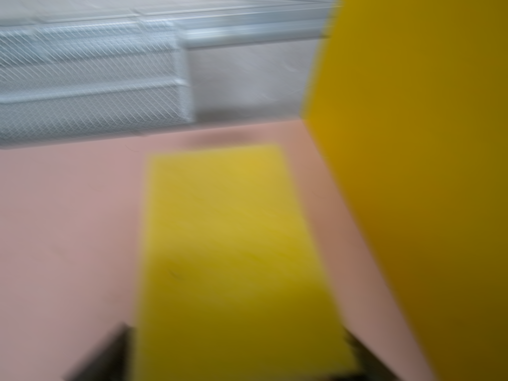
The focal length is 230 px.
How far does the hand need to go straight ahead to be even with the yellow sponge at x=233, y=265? 0.8 cm
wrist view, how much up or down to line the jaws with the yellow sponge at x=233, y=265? up by 2.8 cm
